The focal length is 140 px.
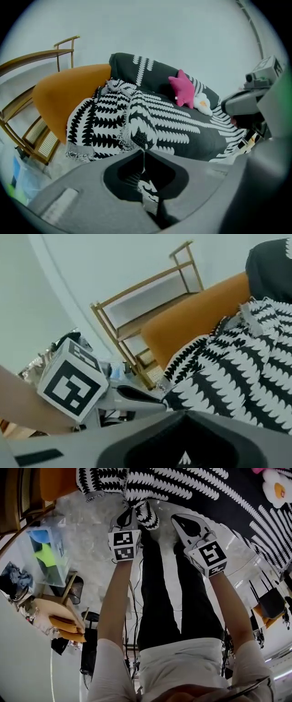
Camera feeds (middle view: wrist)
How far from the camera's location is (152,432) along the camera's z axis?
0.234 ft

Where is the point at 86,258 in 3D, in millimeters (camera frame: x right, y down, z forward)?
(-481, -667, 940)

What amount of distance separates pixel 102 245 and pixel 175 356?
1.025m

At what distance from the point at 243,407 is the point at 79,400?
0.272 metres

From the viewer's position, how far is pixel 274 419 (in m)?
0.159

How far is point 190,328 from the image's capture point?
0.458 metres

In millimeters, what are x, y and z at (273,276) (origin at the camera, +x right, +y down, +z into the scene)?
(460, -289, 340)

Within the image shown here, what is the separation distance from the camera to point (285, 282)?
0.991 ft

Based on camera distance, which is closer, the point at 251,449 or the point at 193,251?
the point at 251,449

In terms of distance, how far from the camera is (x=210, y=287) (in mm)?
461

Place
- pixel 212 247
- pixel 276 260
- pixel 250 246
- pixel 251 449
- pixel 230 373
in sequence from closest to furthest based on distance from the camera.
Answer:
1. pixel 251 449
2. pixel 230 373
3. pixel 276 260
4. pixel 250 246
5. pixel 212 247

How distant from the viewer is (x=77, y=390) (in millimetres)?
163

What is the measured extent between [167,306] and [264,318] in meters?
0.728

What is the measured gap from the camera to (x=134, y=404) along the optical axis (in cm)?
21.8

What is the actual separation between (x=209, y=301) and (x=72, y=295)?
3.274 feet

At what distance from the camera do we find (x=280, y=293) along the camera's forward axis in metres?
0.334

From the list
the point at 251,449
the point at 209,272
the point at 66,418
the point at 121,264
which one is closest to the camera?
the point at 251,449

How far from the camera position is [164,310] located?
95.0 cm

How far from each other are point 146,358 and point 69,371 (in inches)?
37.96

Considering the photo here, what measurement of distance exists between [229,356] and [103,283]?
1.037 meters

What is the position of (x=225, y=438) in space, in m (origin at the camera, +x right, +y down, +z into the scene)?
(0.037, 0.045, 0.055)

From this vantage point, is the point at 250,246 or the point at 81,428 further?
the point at 250,246

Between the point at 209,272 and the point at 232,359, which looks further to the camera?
the point at 209,272
